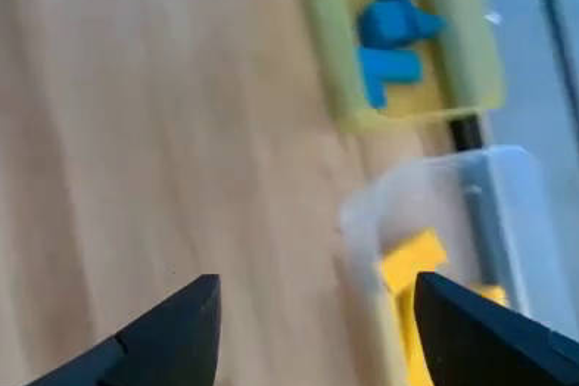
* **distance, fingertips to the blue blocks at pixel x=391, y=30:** 33.9 cm
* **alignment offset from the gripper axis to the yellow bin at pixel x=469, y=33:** 15.2 cm to the right, 5.5 cm up
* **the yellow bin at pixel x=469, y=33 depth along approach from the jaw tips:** 34.0 cm
